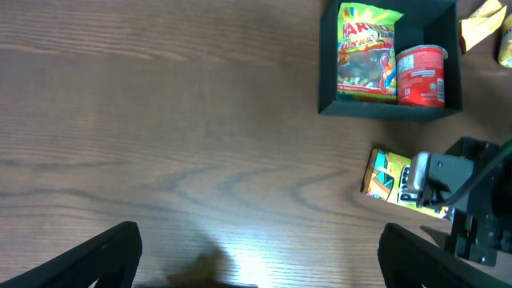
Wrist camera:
1. What's the real length of the red can, longest dimension?
9.6 cm
